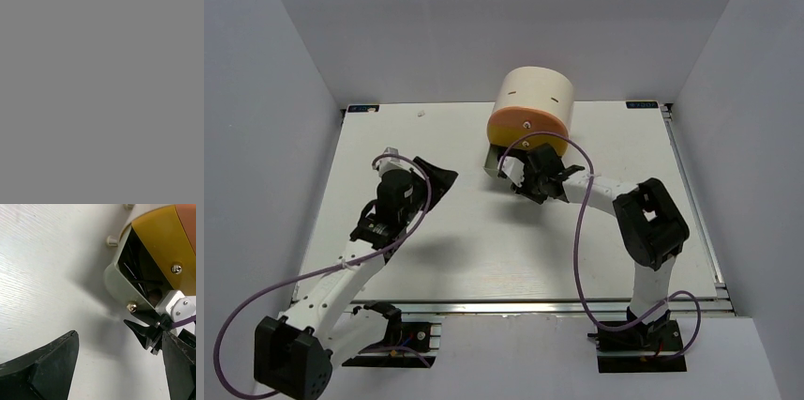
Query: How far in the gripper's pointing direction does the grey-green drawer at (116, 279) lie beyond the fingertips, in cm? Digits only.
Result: 16
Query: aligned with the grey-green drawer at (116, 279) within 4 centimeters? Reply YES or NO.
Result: NO.
